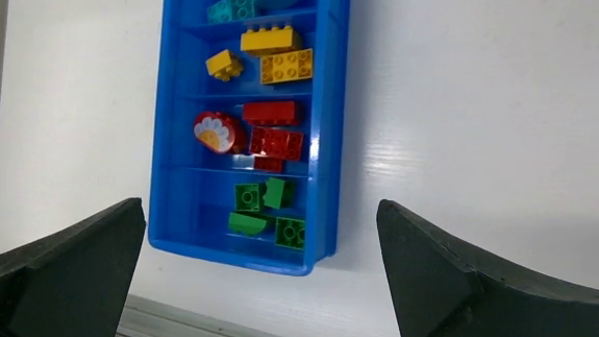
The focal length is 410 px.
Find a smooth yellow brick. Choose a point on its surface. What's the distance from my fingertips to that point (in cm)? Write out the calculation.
Where the fingertips would meet: at (258, 209), depth ~ 14.9 cm
Smooth yellow brick: at (225, 66), depth ~ 47.8 cm
Forward = object depth - fingertip depth = 47.8 - 14.9 = 32.9 cm
Right of the fingertips ~ -5.2 cm
Down from the fingertips ~ -12.5 cm
Distance = sqrt(forward**2 + right**2 + down**2) = sqrt(32.9**2 + (-5.2)**2 + (-12.5)**2) = 35.6 cm
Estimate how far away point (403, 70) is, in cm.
42.2
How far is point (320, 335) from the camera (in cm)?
45.0
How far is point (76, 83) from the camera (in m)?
0.65
